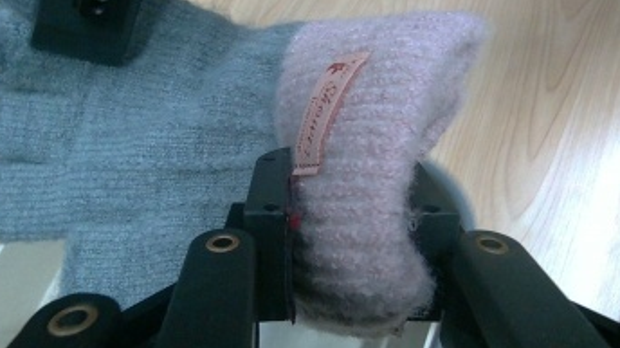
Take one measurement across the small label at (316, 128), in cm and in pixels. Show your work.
Real span ≈ 3.3 cm
Edge pixels: (296, 175), (349, 54)
Span in pixels = √((349 - 296)² + (175 - 54)²) = 132 px
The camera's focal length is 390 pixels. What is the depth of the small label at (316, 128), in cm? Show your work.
Depth = focal length · real span / span in pixels = 390 · 3.3 / 132 = 9.8 cm
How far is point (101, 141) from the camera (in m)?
0.12
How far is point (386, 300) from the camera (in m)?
0.07
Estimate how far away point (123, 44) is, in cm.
10.1
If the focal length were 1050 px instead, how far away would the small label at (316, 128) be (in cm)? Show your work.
Depth = focal length · real span / span in pixels = 1050 · 3.3 / 132 = 26.2 cm
